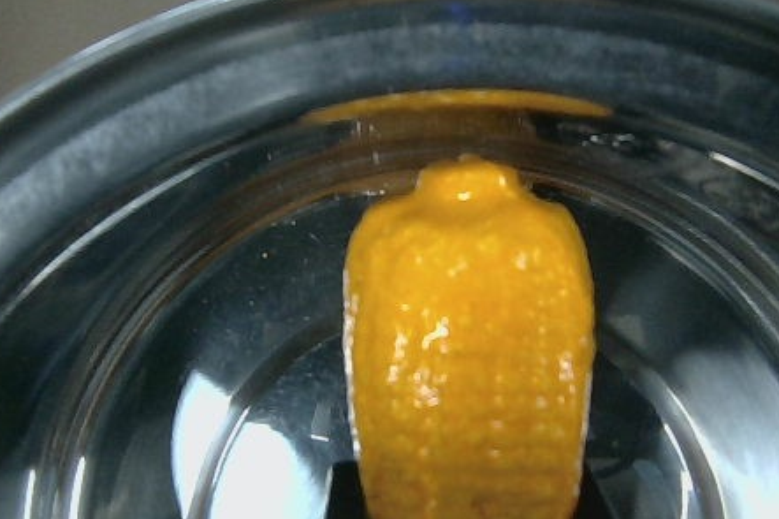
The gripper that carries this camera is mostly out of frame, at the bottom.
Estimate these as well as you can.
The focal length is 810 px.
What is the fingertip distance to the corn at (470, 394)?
Around 4.1 cm, I'd say.

